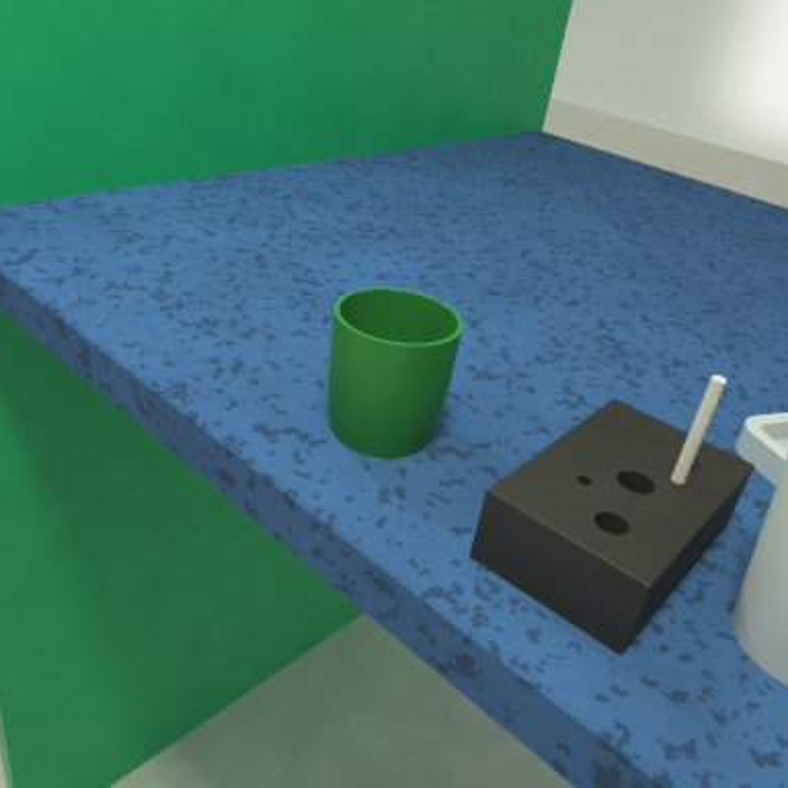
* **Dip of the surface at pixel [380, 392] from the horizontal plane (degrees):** 88
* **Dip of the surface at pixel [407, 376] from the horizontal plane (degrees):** 89
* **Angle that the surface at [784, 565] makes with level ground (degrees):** 85
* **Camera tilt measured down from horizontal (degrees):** 31
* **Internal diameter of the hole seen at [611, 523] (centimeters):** 1.2
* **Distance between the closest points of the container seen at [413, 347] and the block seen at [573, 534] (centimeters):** 5.1
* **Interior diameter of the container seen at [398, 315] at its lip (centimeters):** 5.1
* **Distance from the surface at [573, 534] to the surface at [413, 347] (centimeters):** 9.5
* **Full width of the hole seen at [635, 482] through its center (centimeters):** 1.4
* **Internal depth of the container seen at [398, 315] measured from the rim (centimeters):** 5.3
